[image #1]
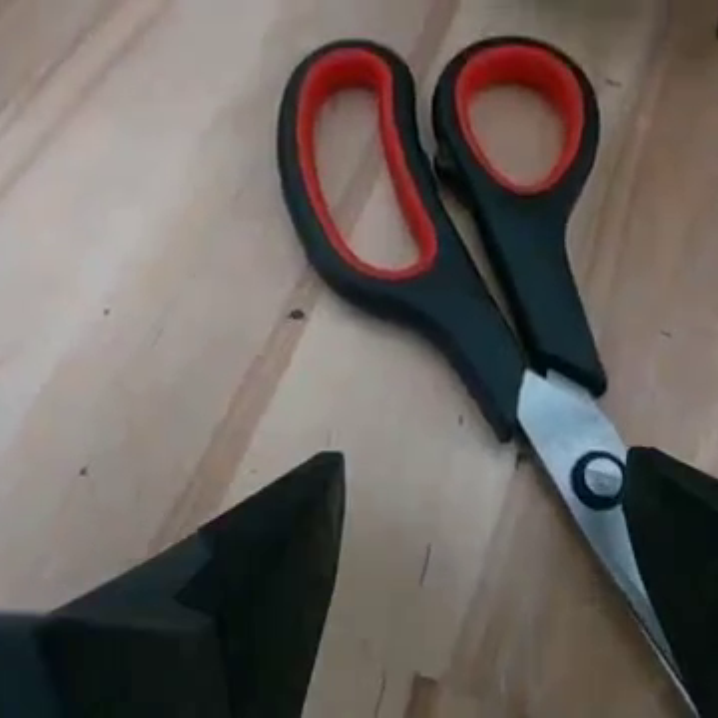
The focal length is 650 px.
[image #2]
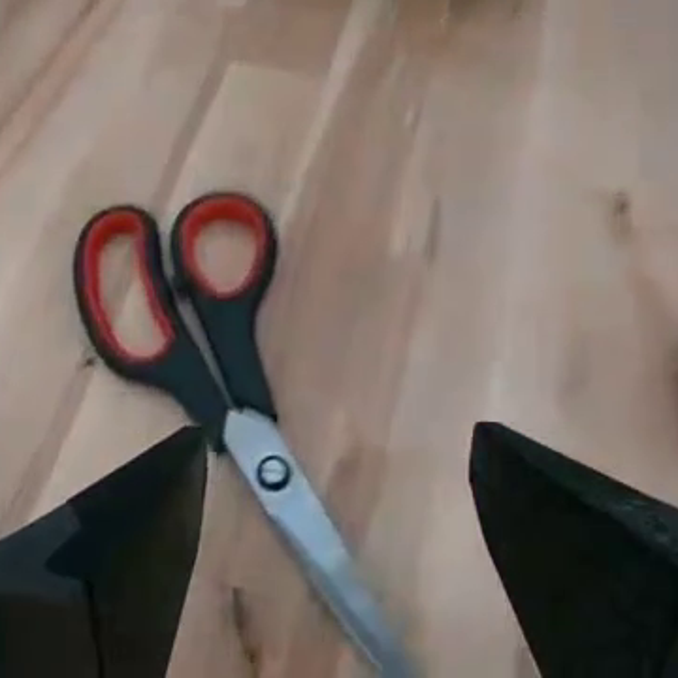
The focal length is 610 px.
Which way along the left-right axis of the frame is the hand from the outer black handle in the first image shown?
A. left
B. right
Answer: A.
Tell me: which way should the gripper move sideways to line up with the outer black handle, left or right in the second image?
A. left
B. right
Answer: A.
